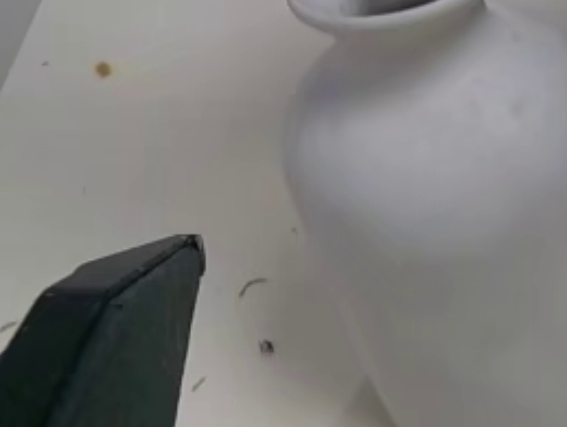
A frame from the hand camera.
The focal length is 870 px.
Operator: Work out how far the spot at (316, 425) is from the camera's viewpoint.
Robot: Somewhere near 260 mm.
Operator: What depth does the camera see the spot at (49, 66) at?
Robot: The camera is 492 mm from the spot at (49, 66).
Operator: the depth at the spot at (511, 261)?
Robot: 177 mm or so.
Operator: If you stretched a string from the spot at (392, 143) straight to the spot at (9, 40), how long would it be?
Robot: Approximately 420 mm.
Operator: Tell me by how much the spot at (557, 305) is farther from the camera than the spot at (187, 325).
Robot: By about 90 mm.
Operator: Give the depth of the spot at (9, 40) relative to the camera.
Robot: 535 mm.
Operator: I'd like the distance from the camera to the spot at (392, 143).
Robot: Depth: 168 mm.
